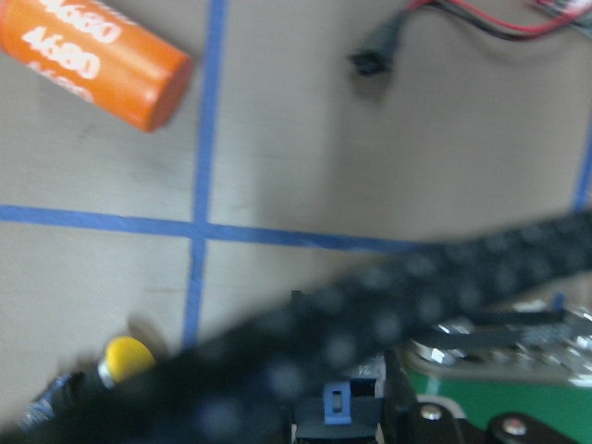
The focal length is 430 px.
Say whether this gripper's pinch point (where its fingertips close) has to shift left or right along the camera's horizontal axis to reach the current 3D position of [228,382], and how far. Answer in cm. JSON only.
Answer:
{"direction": "left", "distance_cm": 3.2}

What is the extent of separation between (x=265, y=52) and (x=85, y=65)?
9.5 cm

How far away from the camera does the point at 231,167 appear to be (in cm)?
25.7

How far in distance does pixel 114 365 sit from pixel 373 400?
0.18 metres

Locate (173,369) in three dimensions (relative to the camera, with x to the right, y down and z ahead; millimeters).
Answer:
(-36, 41, 122)

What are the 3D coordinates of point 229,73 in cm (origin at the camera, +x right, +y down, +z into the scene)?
(-4.0, -8.6, 24.7)

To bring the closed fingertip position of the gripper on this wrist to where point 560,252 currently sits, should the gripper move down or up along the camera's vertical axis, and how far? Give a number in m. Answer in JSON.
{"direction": "up", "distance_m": 0.045}

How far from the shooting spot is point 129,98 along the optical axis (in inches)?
8.15

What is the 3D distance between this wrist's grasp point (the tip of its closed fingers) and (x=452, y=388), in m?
0.09

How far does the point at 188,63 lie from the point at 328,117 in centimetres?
8.4

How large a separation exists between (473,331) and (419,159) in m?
0.11

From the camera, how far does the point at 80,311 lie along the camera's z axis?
0.27 meters

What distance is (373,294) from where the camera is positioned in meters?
0.15

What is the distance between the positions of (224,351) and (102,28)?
0.541 ft

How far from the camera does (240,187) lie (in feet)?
0.85

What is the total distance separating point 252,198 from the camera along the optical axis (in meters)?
0.26

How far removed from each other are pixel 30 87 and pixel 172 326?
6.40 inches

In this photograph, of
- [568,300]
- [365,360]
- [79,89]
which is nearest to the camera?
[365,360]

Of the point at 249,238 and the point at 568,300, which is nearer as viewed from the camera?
the point at 249,238

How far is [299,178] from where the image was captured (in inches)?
10.26

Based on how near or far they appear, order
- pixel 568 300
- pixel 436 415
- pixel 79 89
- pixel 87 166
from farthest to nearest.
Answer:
pixel 568 300 → pixel 87 166 → pixel 79 89 → pixel 436 415

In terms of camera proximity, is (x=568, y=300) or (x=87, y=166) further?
(x=568, y=300)

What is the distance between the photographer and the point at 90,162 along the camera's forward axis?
0.25 m

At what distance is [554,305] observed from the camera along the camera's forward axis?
0.29m

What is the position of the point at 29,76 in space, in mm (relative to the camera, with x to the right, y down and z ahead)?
(-152, -83, 241)

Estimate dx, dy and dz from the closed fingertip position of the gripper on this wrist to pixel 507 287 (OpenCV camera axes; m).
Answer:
(0.068, -0.033, 0.006)
